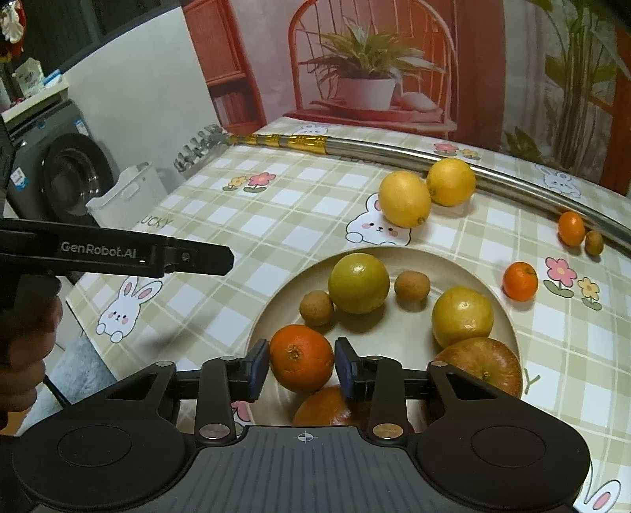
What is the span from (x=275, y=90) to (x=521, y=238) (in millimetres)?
732

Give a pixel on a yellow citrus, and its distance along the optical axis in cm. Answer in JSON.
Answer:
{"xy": [462, 316], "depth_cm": 17.3}

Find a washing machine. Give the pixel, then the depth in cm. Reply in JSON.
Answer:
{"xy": [67, 174], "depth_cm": 102.8}

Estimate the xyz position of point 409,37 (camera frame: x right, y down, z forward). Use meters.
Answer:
(0.231, -0.516, 0.450)

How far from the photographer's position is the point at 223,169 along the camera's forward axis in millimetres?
485

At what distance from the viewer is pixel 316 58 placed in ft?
1.931

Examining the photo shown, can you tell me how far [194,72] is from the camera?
3.303 ft

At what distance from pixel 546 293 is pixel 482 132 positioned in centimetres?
51.8

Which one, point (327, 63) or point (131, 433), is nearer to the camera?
point (131, 433)

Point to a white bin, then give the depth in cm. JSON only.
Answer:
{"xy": [126, 197], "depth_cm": 100.8}

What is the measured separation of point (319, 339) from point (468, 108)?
2.194ft

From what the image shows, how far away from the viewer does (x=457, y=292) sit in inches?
7.34

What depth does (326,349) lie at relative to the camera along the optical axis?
0.138m

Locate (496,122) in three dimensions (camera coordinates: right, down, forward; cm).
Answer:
(44.0, -35.0, 49.7)

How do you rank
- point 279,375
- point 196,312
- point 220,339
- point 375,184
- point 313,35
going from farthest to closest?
point 313,35 → point 375,184 → point 196,312 → point 220,339 → point 279,375

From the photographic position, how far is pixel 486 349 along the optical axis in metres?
0.138

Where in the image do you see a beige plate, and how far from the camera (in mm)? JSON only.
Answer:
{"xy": [394, 332], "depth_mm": 220}

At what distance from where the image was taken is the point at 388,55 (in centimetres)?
50.8

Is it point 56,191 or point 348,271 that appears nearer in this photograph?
point 348,271

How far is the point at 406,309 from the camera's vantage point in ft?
0.754

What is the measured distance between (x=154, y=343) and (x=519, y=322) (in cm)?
34.1

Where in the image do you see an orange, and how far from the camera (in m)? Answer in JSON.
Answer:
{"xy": [327, 407], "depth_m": 0.123}

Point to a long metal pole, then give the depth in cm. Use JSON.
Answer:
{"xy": [394, 152], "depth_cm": 37.0}
